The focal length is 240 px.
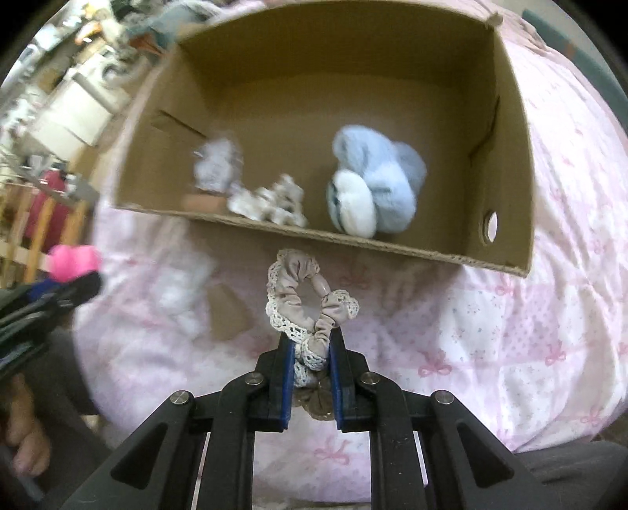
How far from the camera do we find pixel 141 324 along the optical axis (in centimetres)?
20.4

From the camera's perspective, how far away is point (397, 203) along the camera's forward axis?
132mm

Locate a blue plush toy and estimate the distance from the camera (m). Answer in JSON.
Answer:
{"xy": [373, 177], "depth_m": 0.137}

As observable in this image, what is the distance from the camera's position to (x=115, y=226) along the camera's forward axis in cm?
25.0

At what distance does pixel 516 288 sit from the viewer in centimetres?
14.7

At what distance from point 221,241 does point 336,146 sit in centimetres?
13.2

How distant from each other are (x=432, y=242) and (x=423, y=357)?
0.09 meters

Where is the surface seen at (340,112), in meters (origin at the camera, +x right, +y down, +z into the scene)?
(0.027, -0.152, 0.192)

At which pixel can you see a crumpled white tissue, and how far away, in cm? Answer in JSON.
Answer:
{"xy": [271, 202], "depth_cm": 17.5}

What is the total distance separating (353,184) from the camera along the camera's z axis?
5.35 inches

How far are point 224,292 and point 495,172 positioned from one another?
219mm

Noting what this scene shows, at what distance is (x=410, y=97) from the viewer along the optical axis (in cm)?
17.3

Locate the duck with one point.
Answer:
(75, 261)

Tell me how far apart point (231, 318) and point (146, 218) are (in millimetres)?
170

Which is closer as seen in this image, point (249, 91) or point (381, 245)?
point (381, 245)

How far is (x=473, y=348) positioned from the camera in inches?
5.71

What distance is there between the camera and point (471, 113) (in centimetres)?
14.2

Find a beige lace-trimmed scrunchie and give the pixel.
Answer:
(302,294)

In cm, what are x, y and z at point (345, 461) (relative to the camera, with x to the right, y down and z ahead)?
(2.2, 12.7, 12.5)

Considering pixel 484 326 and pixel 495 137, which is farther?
pixel 484 326

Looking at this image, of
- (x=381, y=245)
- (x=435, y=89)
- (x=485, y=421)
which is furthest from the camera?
(x=435, y=89)
